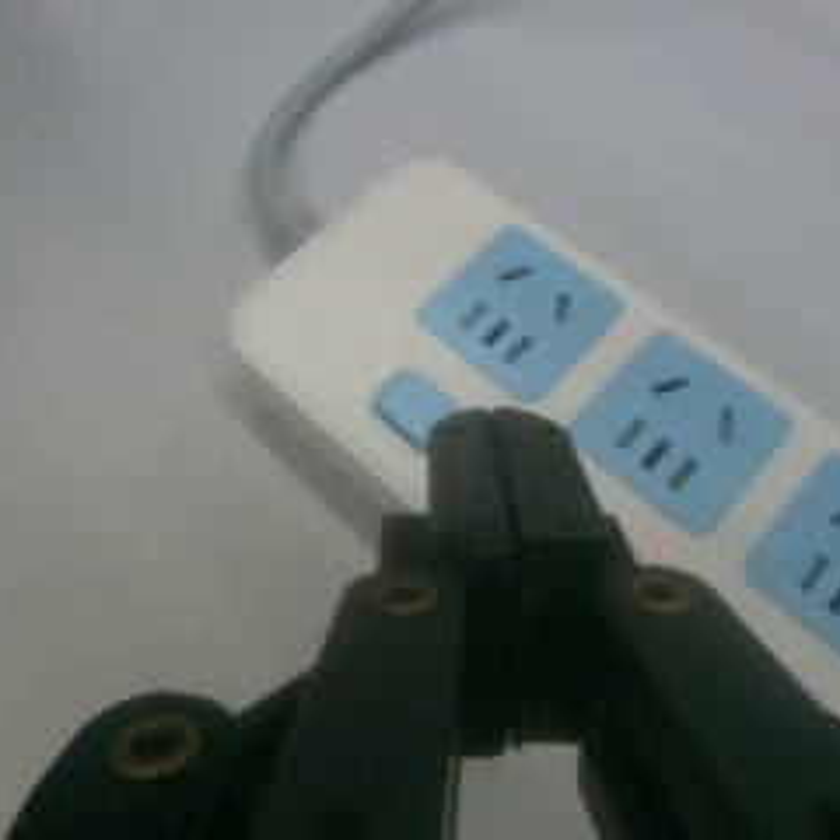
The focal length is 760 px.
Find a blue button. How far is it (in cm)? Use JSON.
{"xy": [411, 404], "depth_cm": 15.8}
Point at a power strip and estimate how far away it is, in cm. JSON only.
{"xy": [435, 309], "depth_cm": 16.8}
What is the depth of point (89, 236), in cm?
21.8
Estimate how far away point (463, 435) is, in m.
0.104
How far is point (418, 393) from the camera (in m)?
0.159
